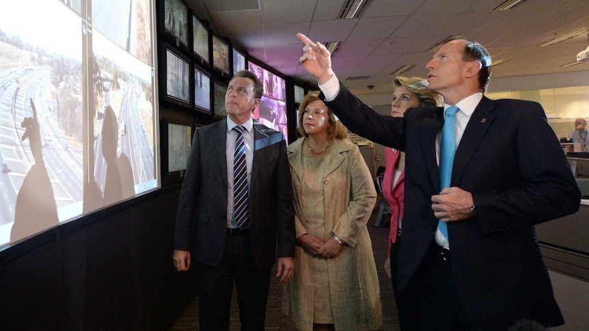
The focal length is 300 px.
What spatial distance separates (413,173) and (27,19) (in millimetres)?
1278

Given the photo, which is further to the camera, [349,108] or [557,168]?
[349,108]

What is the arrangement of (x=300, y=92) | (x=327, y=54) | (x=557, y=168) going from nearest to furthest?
1. (x=557, y=168)
2. (x=327, y=54)
3. (x=300, y=92)

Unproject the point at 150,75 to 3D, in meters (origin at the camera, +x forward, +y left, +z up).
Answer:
(1.96, 0.94, 0.59)

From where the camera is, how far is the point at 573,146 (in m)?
5.52

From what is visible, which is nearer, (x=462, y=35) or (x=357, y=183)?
(x=357, y=183)

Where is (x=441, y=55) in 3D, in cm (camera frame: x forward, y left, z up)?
(106, -52, 39)

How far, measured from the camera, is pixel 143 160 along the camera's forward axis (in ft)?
5.90

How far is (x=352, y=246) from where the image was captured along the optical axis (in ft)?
5.09

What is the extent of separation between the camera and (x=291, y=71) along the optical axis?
22.6 feet

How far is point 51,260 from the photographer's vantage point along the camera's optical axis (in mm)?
1078

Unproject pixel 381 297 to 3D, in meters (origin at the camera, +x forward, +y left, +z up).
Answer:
(2.72, -0.79, -1.20)

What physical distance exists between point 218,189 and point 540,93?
10.9 meters

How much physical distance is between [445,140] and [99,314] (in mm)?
1654

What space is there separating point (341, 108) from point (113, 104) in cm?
108

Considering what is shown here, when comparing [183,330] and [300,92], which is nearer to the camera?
[183,330]

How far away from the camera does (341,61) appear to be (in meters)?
6.41

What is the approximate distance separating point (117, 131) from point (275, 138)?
2.50 feet

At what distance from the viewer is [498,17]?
14.3ft

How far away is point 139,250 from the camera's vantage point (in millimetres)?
1855

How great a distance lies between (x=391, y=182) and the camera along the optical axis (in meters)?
1.50

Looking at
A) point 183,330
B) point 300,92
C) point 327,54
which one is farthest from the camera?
point 300,92

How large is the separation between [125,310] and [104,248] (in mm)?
418
